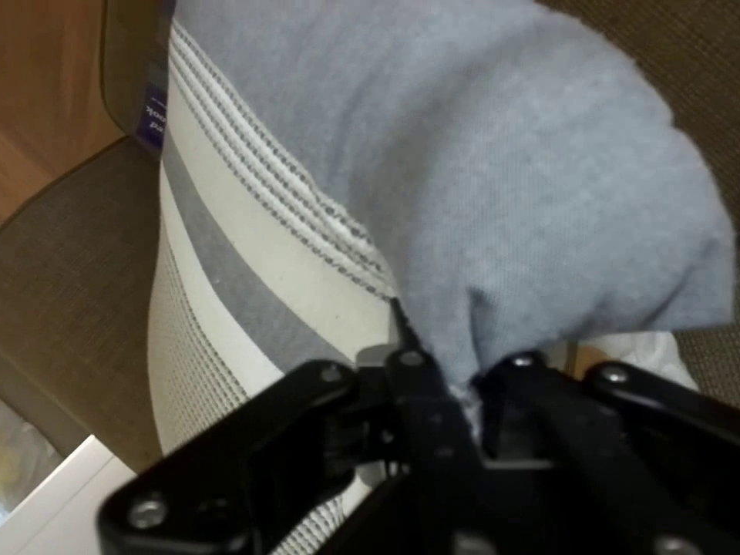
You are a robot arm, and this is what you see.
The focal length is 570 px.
**Question:** Which is the far one, the grey cloth at column 546, row 193 or the spot at column 734, row 432?
**Answer:** That would be the grey cloth at column 546, row 193.

**Question:** What's the z-distance of the spot at column 217, row 463 from the camera? Measure in cm. A rough figure will do.
**Answer:** Around 9 cm.

**Question:** The spot at column 63, row 496 and the spot at column 467, row 41: which is further from the camera?
**Answer:** The farther one is the spot at column 63, row 496.

**Question:** which one closer to camera, the spot at column 142, row 109 or the spot at column 401, row 146?
**Answer:** The spot at column 401, row 146 is closer to the camera.

**Question:** Estimate how far from the lens the spot at column 607, row 420 is. Measure in cm. A rough figure will do.
**Answer:** The camera is 10 cm from the spot at column 607, row 420.

**Question:** Based on this photo, what's the distance between the grey cloth at column 546, row 193 and the spot at column 401, row 146? Measure in cm. A rough figure will do.
**Answer:** ~5 cm

